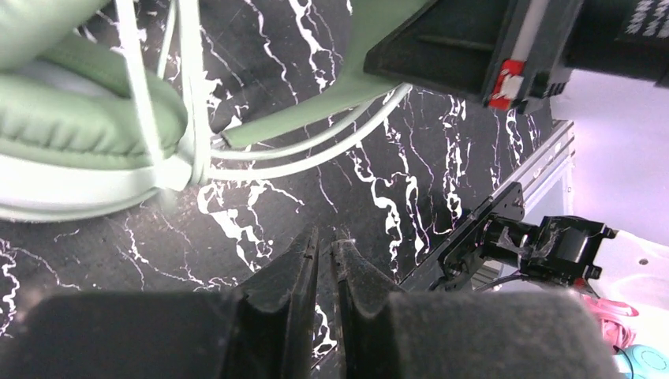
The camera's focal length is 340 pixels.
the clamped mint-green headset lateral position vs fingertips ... Left by 2.9 inches.
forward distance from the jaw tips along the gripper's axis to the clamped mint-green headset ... 0.3 inches.
